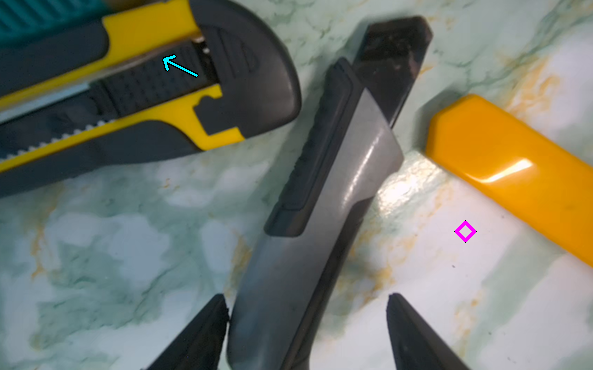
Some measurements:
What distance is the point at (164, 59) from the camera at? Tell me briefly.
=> The estimated depth of the point at (164, 59) from the camera is 6.5 cm.
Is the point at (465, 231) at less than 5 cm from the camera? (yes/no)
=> no
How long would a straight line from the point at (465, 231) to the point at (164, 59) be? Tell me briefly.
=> The distance from the point at (465, 231) to the point at (164, 59) is 12.2 cm.
